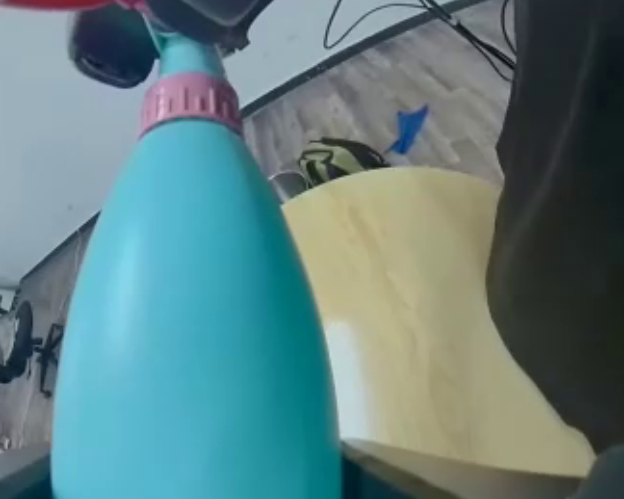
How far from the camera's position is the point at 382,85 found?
1687mm

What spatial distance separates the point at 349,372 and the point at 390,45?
2114 millimetres

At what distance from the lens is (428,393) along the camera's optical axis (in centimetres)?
32.2

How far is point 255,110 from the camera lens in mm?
2276

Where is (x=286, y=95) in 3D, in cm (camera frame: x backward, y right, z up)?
(-214.5, -14.1, 117.0)

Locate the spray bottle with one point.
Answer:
(197, 382)

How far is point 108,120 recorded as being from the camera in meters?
1.970

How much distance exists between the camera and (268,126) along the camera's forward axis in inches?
81.55

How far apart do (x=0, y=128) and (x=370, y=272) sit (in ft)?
10.104

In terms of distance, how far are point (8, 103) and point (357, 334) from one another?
2.944 meters

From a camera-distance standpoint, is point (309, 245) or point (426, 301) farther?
point (309, 245)

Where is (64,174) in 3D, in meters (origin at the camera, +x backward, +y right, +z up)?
(-2.146, -2.339, 0.850)

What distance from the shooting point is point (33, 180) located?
2.015 metres

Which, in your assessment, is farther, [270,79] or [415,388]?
[270,79]

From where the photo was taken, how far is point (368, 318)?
39.0 centimetres

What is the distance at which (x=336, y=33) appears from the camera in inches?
82.27

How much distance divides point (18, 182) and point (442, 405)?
11.691 ft

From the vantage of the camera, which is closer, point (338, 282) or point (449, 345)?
point (449, 345)
